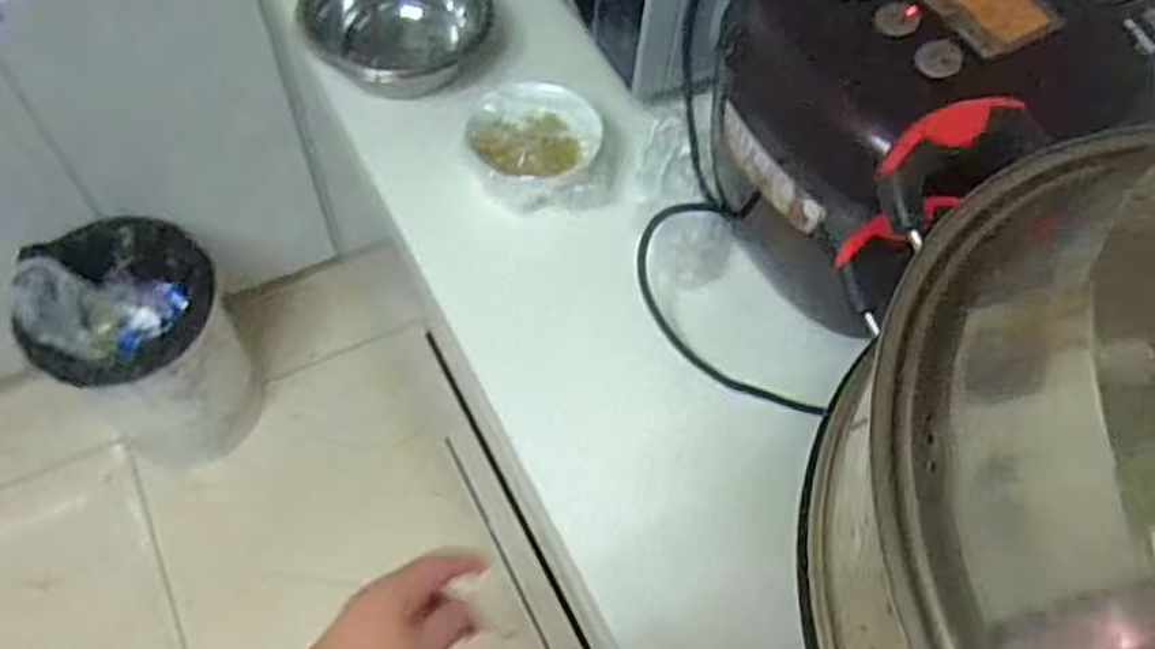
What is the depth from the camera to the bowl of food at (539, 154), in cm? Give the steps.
Opposite edges: (468, 153), (612, 153)
Real size parallel to the image plane: about 12.1 cm
Size in the image = 612 - 468 = 144 px
Focal length: about 840 px
Distance = focal length * real size / size in the image = 840 * 12.1 / 144 = 70.6 cm
